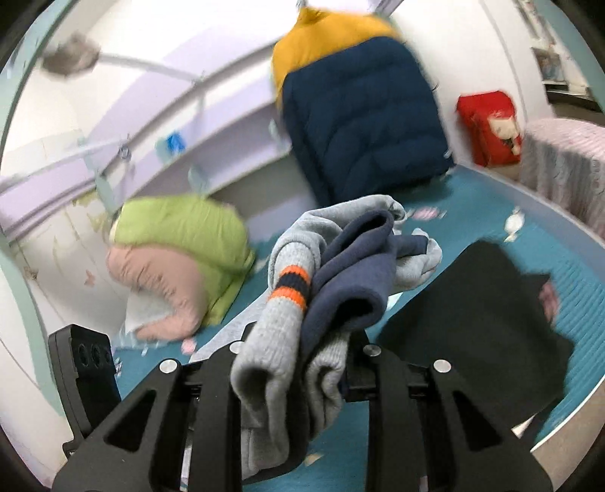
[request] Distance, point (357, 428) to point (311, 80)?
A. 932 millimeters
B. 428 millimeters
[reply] A.
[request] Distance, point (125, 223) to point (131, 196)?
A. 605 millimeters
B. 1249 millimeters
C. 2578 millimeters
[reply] A.
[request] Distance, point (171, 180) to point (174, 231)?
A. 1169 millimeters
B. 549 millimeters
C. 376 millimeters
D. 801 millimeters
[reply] B.
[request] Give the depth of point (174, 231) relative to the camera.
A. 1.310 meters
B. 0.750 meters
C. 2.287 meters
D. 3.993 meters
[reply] B.
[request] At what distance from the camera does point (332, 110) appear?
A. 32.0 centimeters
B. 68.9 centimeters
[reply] B.
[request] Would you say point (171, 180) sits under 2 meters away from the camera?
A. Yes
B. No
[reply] A.
